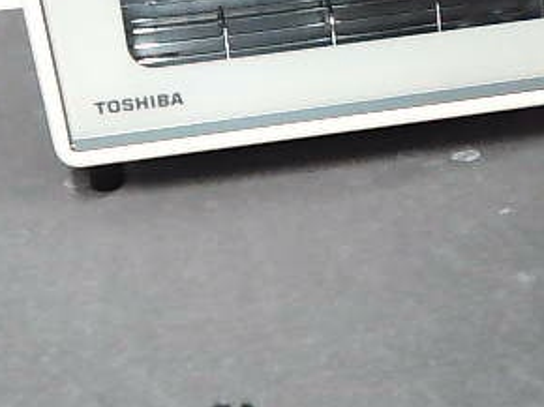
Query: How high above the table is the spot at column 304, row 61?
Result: 63mm
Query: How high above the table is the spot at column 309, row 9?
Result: 86mm
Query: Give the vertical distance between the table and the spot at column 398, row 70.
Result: 51mm
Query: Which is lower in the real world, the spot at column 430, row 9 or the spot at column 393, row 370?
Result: The spot at column 393, row 370
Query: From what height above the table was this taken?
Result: 213mm
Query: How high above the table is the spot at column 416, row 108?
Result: 36mm
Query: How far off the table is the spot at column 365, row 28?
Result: 74mm
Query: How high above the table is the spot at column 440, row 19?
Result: 73mm
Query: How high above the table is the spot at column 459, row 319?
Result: 0mm
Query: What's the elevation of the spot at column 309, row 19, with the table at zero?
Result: 82mm
